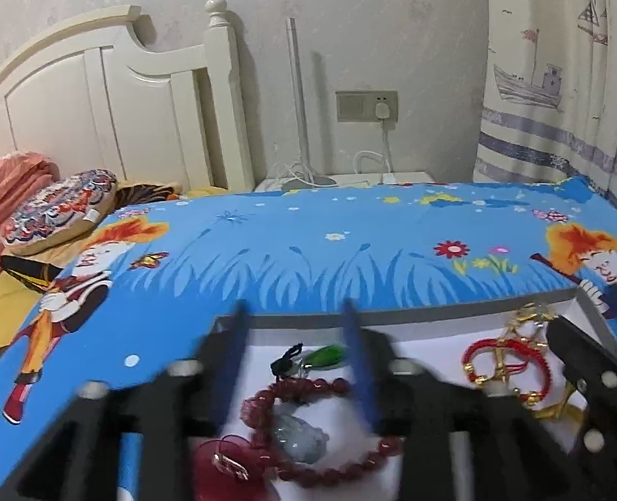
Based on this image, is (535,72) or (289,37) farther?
(289,37)

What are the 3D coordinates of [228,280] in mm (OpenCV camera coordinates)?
(-76, 29, 293)

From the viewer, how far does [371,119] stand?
823mm

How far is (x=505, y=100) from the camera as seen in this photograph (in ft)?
1.69

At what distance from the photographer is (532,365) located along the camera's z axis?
171mm

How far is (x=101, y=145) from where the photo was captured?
2.794 ft

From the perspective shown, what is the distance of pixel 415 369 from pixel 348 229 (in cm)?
27.4

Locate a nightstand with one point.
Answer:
(348,180)

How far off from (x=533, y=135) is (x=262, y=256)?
59.5 centimetres

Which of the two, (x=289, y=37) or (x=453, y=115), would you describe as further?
(x=453, y=115)

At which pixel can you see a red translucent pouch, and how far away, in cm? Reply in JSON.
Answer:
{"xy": [228, 477], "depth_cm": 12.4}

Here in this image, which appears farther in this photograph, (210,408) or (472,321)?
(472,321)

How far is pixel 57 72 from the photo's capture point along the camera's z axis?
27.20 inches

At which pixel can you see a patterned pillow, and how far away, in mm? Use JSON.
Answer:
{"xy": [58, 207], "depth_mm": 556}

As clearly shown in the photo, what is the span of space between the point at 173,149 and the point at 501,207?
87.0 centimetres

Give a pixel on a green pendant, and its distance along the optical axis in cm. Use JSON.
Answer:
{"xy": [325, 356], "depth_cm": 20.1}

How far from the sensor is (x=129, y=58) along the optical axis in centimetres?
68.9

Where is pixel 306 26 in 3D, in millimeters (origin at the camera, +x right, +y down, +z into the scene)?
(2, -597, 685)

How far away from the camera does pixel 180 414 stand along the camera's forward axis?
6.7cm

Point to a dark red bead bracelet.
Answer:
[323,476]

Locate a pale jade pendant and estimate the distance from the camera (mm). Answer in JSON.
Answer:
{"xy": [302, 442], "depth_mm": 147}

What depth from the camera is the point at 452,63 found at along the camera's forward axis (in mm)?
707

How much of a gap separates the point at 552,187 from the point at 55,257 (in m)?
0.99
